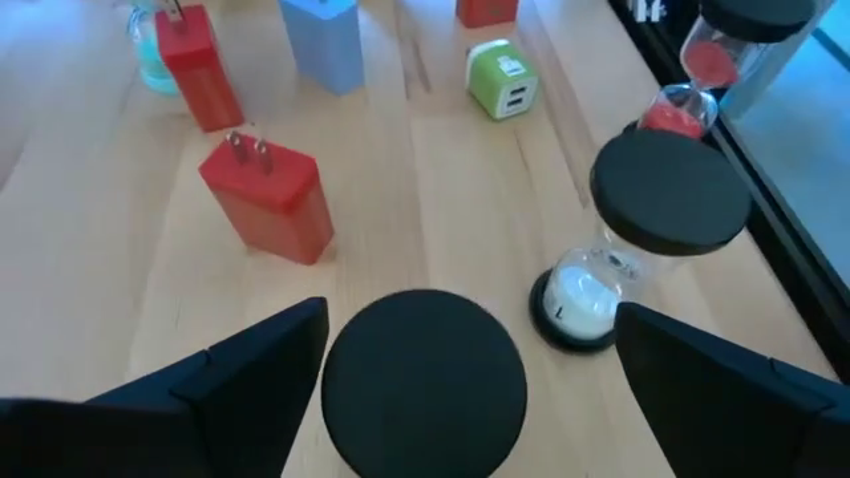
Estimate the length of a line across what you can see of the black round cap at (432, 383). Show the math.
Actual size ≈ 4.6 cm
Edges: (322, 383), (525, 383)
Size in pixels = 525 - 322 = 203 px
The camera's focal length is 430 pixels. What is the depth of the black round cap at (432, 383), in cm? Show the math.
Depth = focal length · actual size / size in pixels = 430 · 4.6 / 203 = 9.7 cm
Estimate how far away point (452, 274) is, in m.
0.22
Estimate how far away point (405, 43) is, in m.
0.33
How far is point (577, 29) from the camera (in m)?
0.35
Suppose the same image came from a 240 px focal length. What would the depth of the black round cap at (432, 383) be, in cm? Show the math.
Depth = focal length · actual size / size in pixels = 240 · 4.6 / 203 = 5.4 cm
